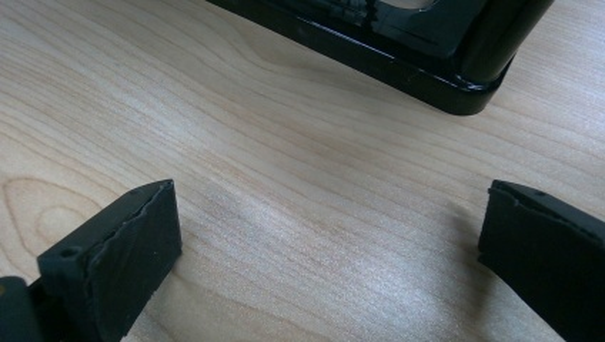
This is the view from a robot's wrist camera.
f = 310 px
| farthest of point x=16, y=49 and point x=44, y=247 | point x=16, y=49 |
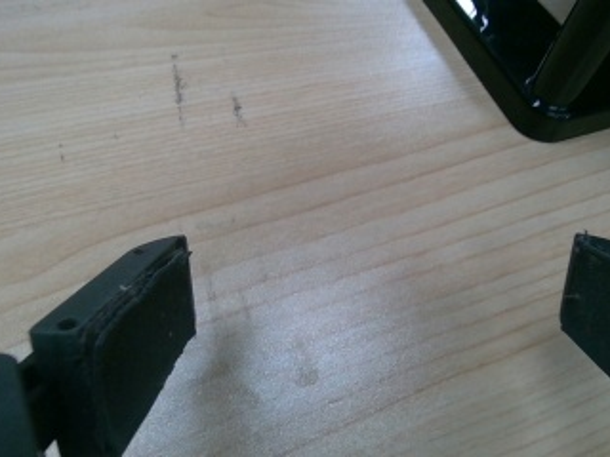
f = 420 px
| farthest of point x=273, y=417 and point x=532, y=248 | point x=532, y=248 |
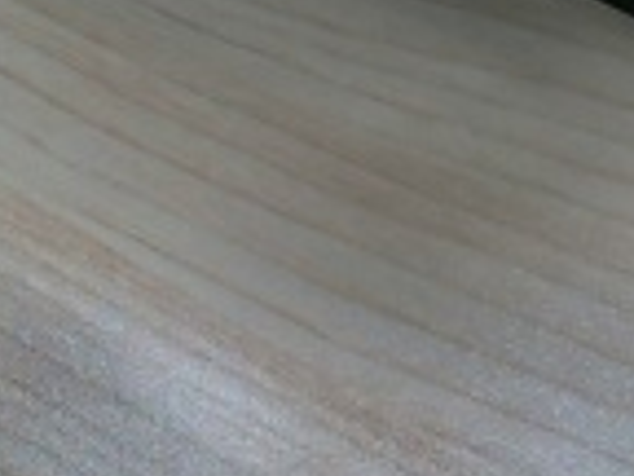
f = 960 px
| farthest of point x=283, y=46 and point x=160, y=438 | point x=283, y=46 |
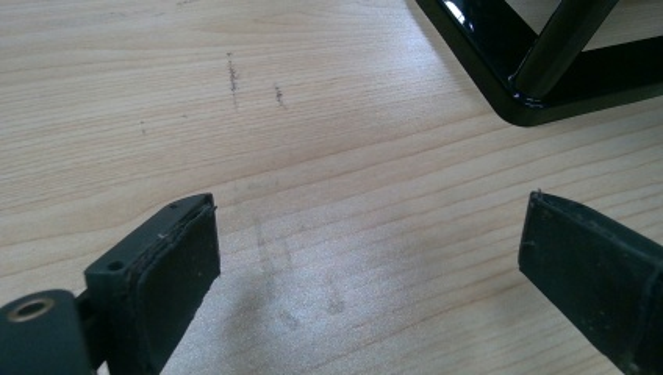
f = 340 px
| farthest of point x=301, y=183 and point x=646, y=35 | point x=646, y=35 |
